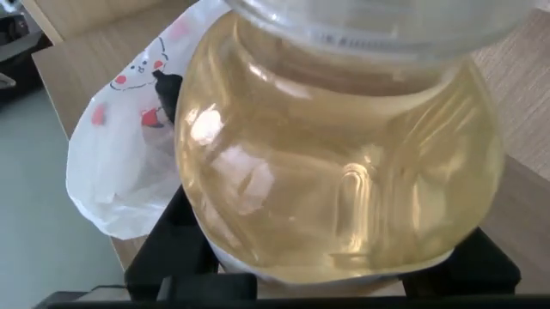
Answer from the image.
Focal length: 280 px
(1) What's the distance from my viewpoint to point (496,225) in centimeters? Reply in plain English.
Solution: About 32.9 centimeters from the camera.
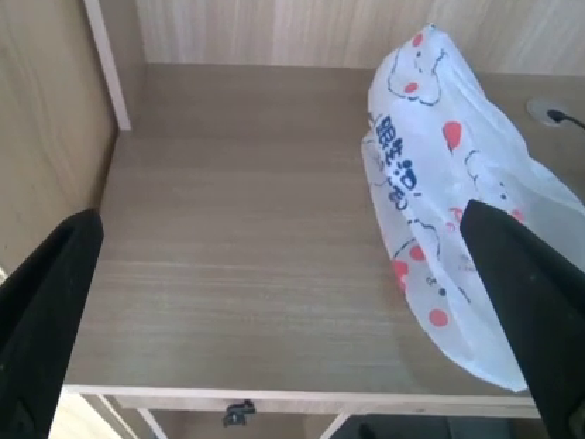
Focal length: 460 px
(2) What's the distance from my viewpoint to the bag @ (448,216) in centimeters? Reply in plain English.
Solution: About 44.1 centimeters from the camera.
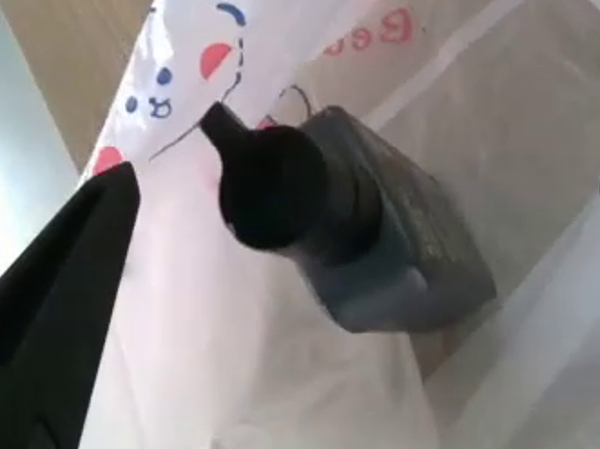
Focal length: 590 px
(3) What's the distance from my viewpoint to the dark bottle @ (359,239) in centimeters? Reply in plain English.
Solution: About 15.8 centimeters from the camera.
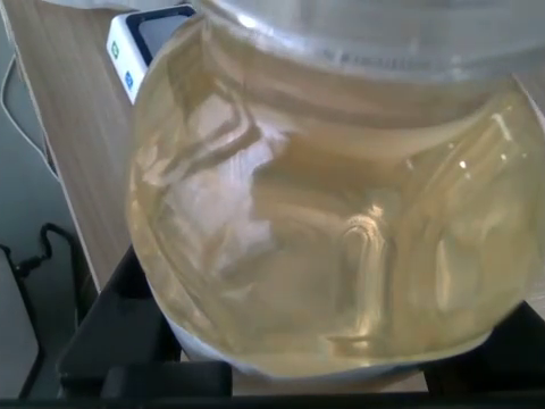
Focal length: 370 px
(4) What's the distance from my viewpoint to the scanner @ (149,34) in centimeters? Reply in plain English.
Solution: About 41.2 centimeters from the camera.
